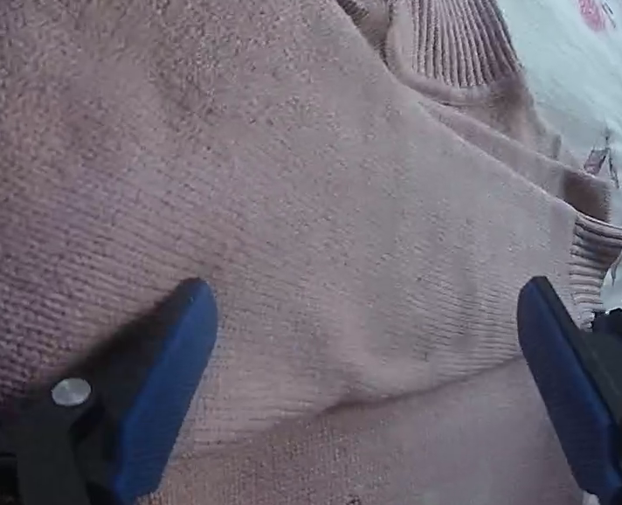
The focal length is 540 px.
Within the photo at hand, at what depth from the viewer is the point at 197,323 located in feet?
0.368

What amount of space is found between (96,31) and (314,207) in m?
0.089

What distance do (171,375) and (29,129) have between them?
0.051 m

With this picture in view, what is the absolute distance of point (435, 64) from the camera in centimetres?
25.5

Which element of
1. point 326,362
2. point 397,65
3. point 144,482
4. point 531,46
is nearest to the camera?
point 144,482

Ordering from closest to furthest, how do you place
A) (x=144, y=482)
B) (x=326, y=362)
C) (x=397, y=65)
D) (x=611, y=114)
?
(x=144, y=482) → (x=326, y=362) → (x=397, y=65) → (x=611, y=114)

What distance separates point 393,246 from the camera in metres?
0.203

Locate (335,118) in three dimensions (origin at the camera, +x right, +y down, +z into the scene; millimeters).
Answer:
(8, -43, 169)

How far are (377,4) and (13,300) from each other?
0.493ft

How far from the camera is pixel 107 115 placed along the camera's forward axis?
99 mm

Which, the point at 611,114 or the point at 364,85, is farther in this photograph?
the point at 611,114

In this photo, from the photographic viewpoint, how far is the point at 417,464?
220 millimetres

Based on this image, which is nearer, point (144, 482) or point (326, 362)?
point (144, 482)

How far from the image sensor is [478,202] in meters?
0.257

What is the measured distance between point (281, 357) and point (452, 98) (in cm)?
17.9

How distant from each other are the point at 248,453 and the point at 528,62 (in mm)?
323

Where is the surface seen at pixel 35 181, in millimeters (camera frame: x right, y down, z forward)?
(-50, -11, 87)

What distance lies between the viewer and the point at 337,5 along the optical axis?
0.163 m

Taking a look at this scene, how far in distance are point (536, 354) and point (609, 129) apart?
448 millimetres

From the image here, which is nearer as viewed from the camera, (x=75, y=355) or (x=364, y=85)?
(x=75, y=355)

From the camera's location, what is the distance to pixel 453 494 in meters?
0.240

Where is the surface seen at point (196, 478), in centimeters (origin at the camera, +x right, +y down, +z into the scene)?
(-3.0, 5.9, 12.9)

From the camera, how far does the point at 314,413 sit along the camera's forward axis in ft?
0.568
